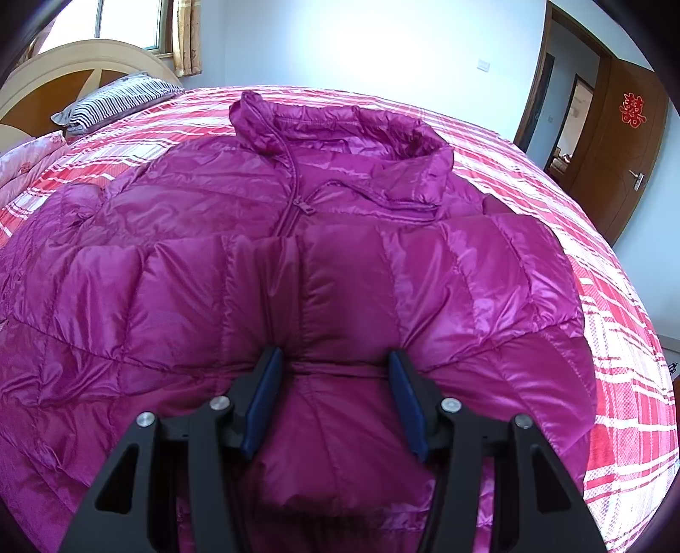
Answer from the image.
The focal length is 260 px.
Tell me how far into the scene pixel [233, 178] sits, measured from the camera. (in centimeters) 16.9
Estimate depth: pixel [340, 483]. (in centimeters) 6.0
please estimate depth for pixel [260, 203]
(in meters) 0.155
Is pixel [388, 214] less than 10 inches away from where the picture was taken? yep
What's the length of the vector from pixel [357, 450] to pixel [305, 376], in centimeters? 3.3
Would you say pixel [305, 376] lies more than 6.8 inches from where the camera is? nope
